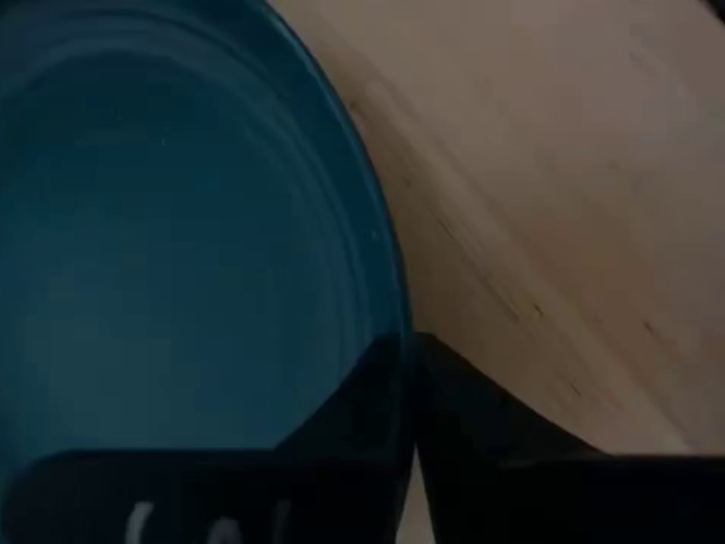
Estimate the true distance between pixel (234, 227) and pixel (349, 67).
5.0 centimeters.
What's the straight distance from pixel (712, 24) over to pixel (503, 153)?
4.6 centimeters.
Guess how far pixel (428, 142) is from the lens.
11.5 centimeters.
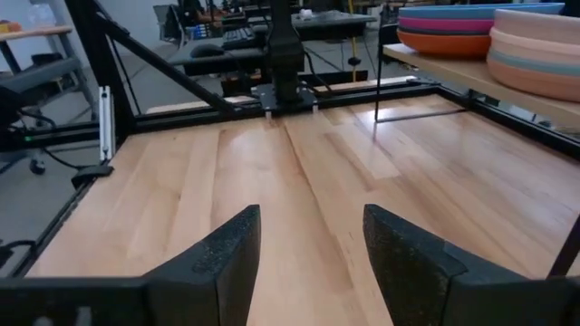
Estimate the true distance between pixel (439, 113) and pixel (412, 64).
22.4 centimeters.
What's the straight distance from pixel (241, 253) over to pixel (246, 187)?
35.5 centimeters.
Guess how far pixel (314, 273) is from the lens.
28.9 centimeters.
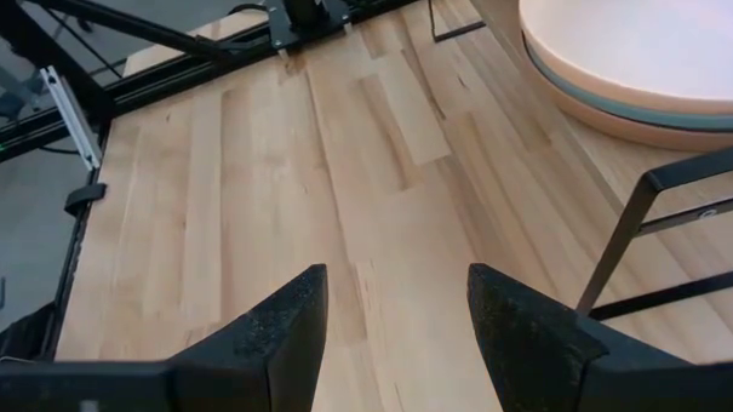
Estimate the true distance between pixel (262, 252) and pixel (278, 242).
1.9 centimeters.
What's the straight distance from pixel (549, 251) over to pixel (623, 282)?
5.9 centimeters.
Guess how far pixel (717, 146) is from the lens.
18.4 centimeters.
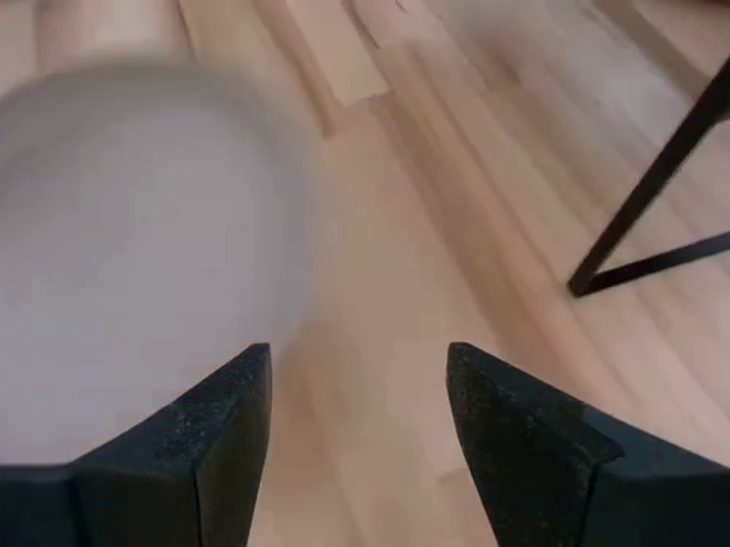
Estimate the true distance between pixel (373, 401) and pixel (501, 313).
9.3 centimeters.
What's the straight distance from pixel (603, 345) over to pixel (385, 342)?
12.3 centimeters.
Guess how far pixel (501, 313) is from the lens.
30.1 centimeters.
